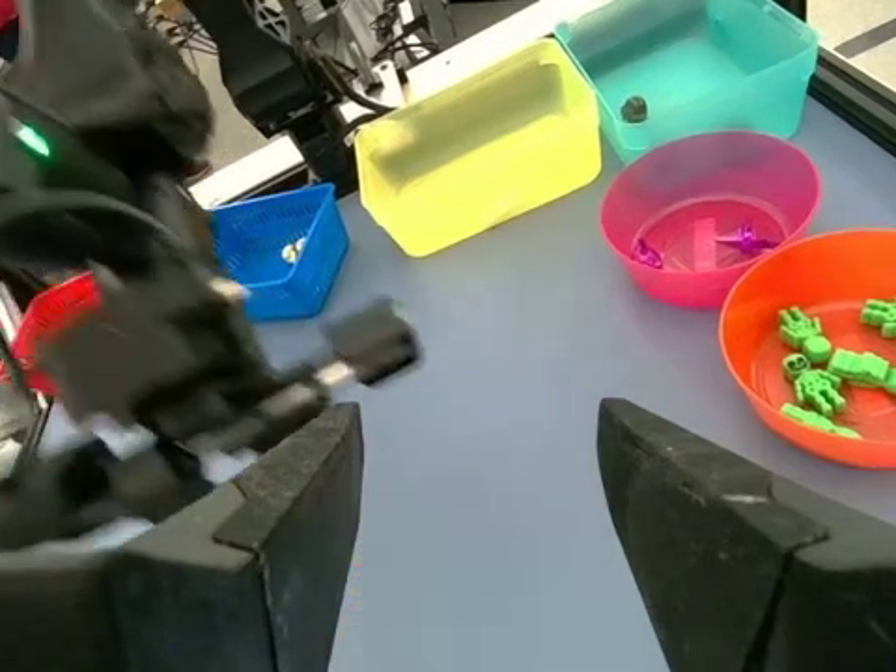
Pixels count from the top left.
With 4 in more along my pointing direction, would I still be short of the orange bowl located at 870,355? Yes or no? Yes.
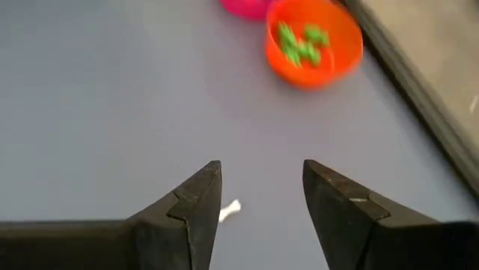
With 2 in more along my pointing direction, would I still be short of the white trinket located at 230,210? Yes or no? Yes.
